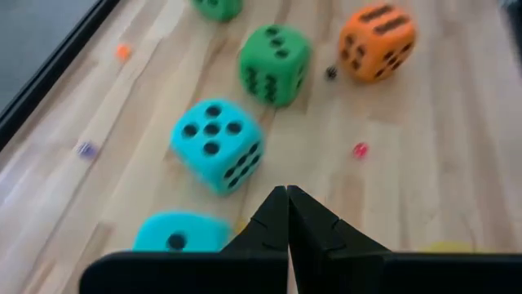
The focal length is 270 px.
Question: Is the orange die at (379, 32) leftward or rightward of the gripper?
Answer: right

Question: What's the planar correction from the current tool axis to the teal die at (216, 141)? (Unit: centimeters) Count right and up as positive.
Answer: (-5.9, -3.1)

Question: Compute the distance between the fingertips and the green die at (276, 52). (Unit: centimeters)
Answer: 26.6

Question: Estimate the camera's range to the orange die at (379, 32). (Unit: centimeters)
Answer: 35.0

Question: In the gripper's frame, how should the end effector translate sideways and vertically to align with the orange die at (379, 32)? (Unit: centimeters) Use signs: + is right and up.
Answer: (14.4, 8.3)

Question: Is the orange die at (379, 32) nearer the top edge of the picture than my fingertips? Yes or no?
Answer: Yes

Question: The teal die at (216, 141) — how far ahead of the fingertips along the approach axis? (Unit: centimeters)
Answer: 16.4

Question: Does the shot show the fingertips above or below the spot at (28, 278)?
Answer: Above

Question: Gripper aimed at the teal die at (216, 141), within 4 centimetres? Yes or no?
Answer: No

